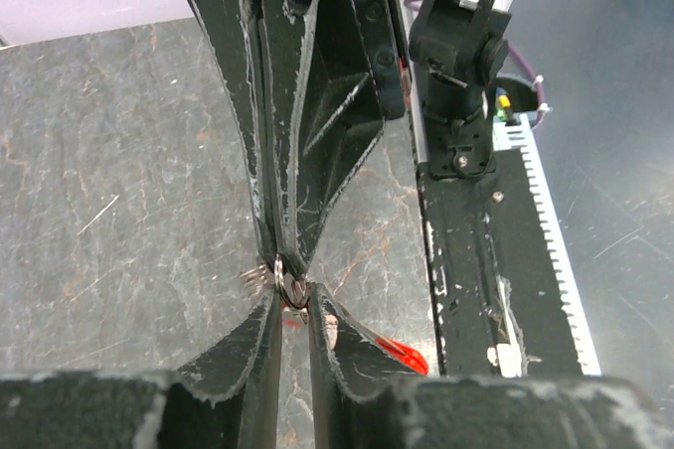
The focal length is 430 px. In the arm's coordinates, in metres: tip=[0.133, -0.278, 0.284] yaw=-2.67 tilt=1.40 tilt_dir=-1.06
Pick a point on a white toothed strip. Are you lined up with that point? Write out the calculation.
White toothed strip: at (514, 136)
Going straight down, the gripper lands at: (294, 293)
Offset right in the picture ~ 0.196 m
Offset up in the picture ~ 0.282 m
Picture right, in the arm's axes = (cos(yaw), sin(yaw)) = (cos(-2.67), sin(-2.67)) = (-0.891, -0.454)
Picture up, in the arm's axes = (-sin(yaw), cos(yaw)) = (0.454, -0.891)
Move = offset right * picture right + offset up * picture up = 0.196 * (-0.891, -0.454) + 0.282 * (0.454, -0.891) = (-0.047, -0.340) m
Goal = tip + move = (0.133, -0.278) + (-0.047, -0.340) = (0.086, -0.618) m
Distance to move = sqrt((-0.047)**2 + (-0.340)**2) = 0.343 m
Lined up (within 0.02 m)? 0.343 >= 0.02, so no
